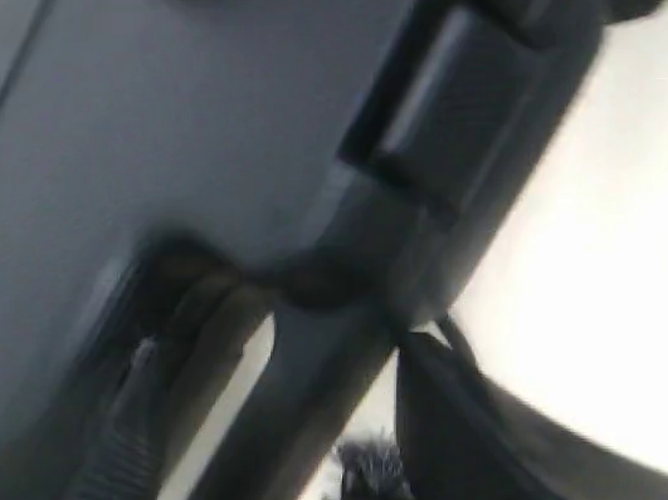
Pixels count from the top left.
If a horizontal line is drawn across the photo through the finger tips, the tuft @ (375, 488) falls below it.
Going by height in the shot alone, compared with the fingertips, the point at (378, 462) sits lower.
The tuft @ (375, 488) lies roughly 0.16 m from the fingertips.
